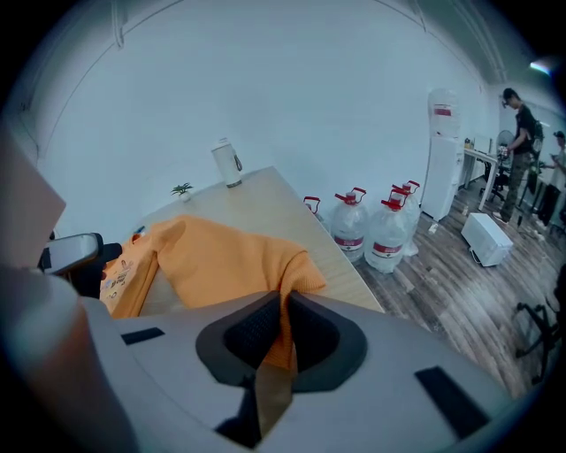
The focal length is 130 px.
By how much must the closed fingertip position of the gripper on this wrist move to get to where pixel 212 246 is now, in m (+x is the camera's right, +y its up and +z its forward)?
(-0.098, 0.024, 0.076)

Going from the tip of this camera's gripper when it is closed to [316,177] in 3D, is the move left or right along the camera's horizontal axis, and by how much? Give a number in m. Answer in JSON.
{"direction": "right", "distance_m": 0.214}

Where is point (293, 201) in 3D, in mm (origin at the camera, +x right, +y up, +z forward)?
(20, 54, 286)

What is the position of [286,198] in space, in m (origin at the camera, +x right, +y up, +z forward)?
(0.007, 0.064, 0.304)

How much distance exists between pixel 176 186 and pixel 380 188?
58.46 inches

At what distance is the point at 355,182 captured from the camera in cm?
88.6

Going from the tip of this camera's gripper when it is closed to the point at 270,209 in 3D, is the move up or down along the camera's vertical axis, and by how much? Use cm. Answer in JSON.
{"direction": "up", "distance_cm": 8.9}

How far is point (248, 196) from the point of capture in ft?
1.249

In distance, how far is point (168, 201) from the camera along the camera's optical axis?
71.2 centimetres

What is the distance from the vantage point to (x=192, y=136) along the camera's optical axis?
0.566 m

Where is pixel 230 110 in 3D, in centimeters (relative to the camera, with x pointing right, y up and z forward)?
(-28.1, 60.9, 54.3)

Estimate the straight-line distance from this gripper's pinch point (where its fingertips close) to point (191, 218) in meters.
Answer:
0.275

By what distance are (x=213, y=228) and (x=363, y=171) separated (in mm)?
1022

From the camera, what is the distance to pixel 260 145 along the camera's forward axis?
26.61 inches

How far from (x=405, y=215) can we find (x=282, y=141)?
0.816 m

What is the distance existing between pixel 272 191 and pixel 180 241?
0.255 metres

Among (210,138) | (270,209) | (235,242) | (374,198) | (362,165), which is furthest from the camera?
(374,198)

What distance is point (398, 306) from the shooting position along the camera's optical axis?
2.086ft

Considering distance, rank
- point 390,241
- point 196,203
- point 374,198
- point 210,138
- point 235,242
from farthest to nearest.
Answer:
point 374,198 > point 390,241 > point 210,138 > point 196,203 > point 235,242

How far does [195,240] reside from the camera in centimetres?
20.8

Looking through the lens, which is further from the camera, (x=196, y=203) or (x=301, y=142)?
(x=301, y=142)

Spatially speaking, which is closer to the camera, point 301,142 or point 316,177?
point 301,142

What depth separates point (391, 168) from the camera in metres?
0.867

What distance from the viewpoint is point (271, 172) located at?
0.592 metres

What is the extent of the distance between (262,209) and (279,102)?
68.7cm

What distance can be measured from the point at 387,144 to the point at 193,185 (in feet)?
4.529

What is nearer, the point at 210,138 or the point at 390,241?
the point at 210,138
